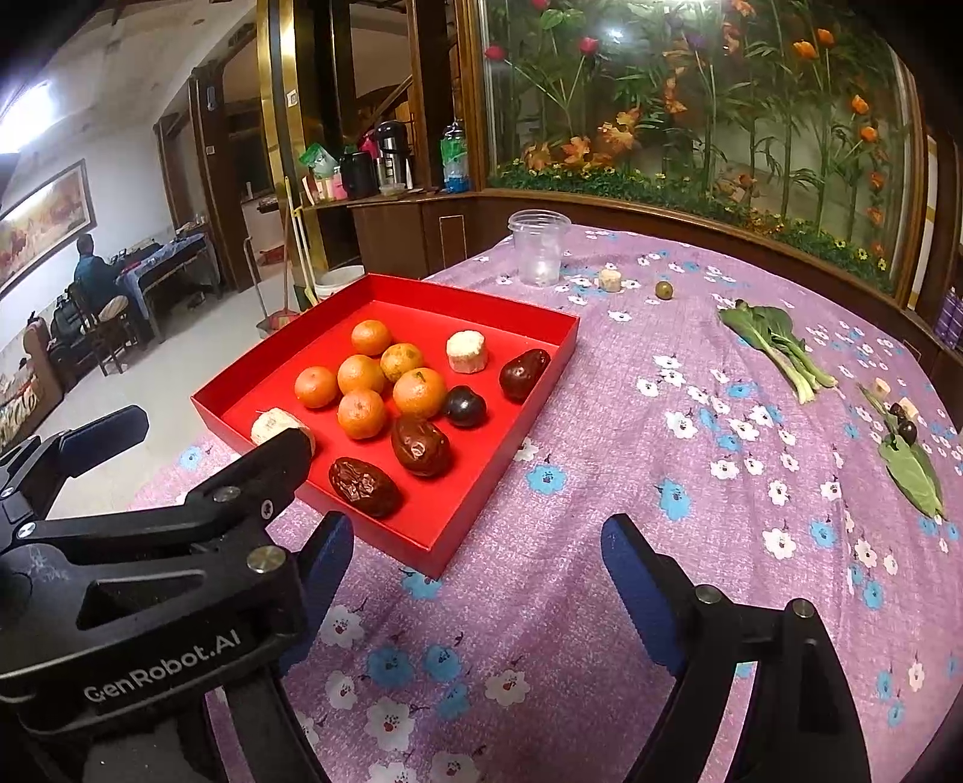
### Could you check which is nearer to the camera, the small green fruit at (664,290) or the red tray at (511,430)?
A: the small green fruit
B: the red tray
B

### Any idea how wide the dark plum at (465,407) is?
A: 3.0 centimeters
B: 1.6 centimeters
A

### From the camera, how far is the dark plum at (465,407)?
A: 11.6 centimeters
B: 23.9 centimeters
B

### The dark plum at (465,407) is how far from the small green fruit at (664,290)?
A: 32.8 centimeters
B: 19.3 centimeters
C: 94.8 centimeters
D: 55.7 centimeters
A

